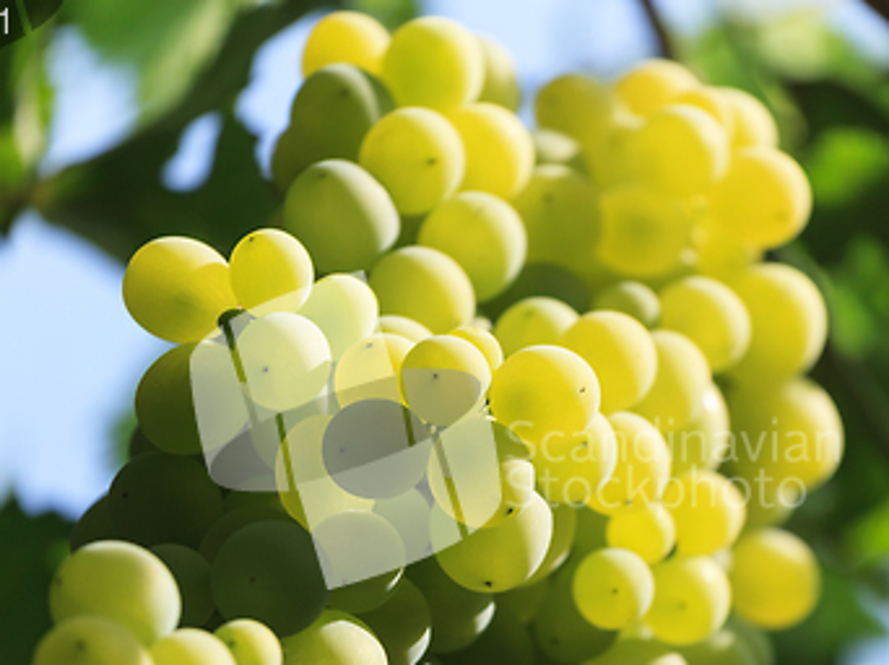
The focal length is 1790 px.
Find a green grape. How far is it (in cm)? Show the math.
Position in the image: (118, 588)
Endpoints: (55, 572), (180, 606)
Span in the image = sqrt((180 - 55)^2 + (606 - 572)^2) = 130 px
Physical span: about 1.5 cm
Distance from the camera = focal length * physical span / span in the image = 1790 * 1.5 / 130 = 20.7 cm
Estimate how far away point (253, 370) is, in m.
0.24
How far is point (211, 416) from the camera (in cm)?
24.3
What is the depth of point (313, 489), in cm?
24.2
